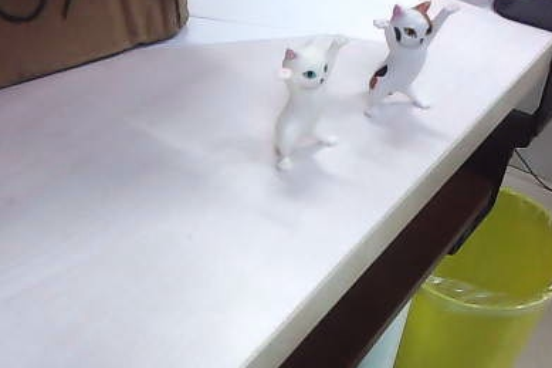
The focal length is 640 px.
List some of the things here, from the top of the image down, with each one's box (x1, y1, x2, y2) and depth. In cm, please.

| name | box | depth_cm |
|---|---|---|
| white cat figurine | [365, 1, 458, 118] | 29.7 |
| white cat figurine | [274, 36, 349, 171] | 27.0 |

